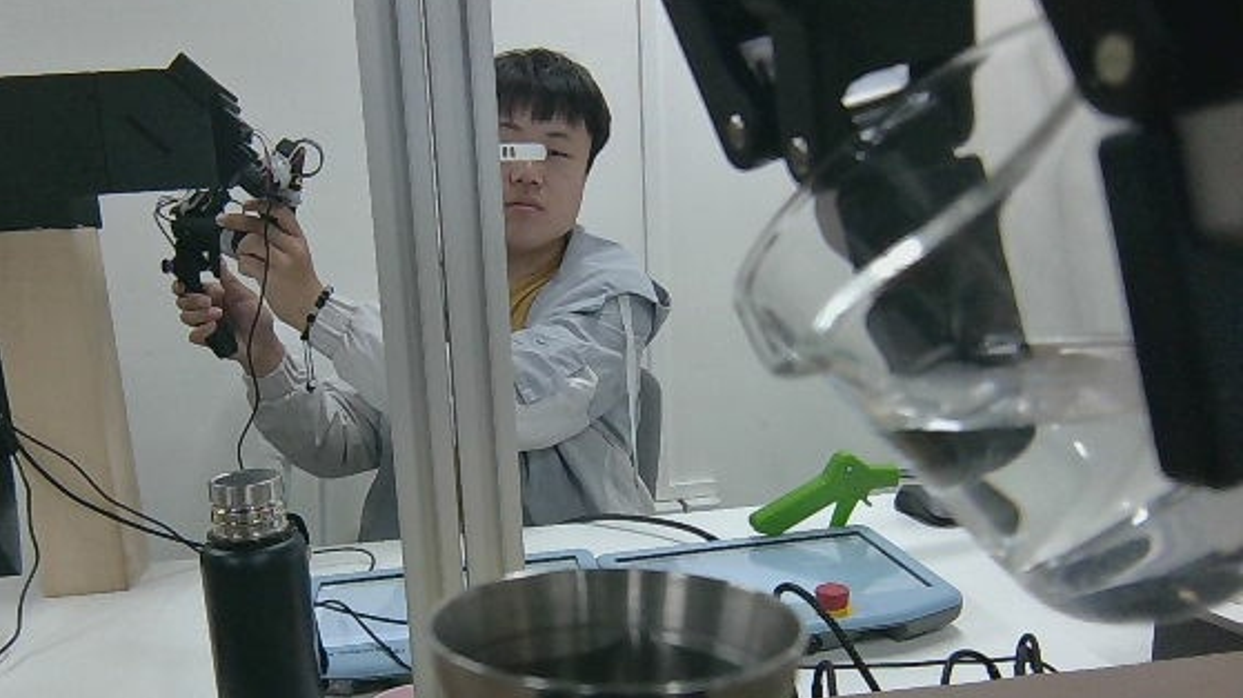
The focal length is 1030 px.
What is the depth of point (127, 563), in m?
1.153
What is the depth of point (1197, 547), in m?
0.149
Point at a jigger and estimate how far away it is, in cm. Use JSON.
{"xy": [617, 694], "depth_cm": 13.0}
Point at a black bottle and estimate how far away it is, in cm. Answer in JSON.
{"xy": [256, 554], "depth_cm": 67.5}
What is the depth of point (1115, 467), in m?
0.148
